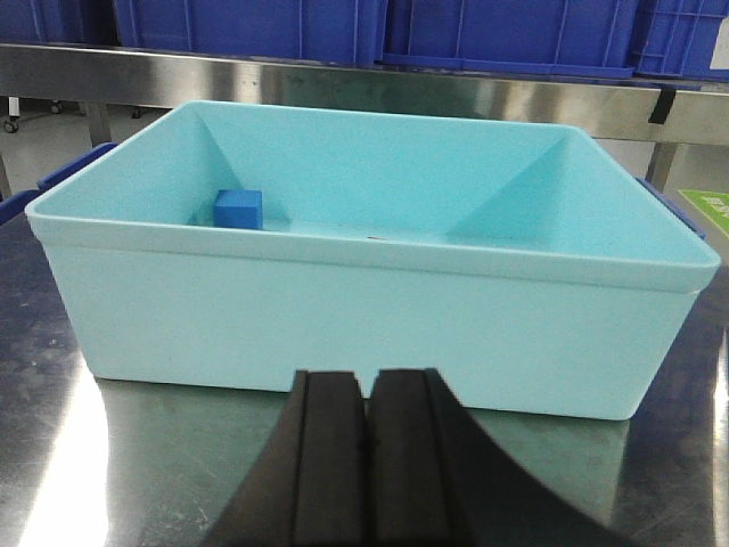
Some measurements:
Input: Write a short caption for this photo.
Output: A robot's gripper faces a light blue bin with a small blue block inside.
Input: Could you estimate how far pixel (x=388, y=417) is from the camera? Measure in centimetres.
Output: 9.1 cm.
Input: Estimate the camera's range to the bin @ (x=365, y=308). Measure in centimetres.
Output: 27.4 cm.
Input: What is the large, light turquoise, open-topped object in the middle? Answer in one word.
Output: Bin
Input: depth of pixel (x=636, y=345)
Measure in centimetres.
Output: 27.6 cm.
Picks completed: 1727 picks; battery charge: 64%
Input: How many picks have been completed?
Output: 1727 picks have been completed.
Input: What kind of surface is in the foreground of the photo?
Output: It is a dark, shiny surface that reflects the light.
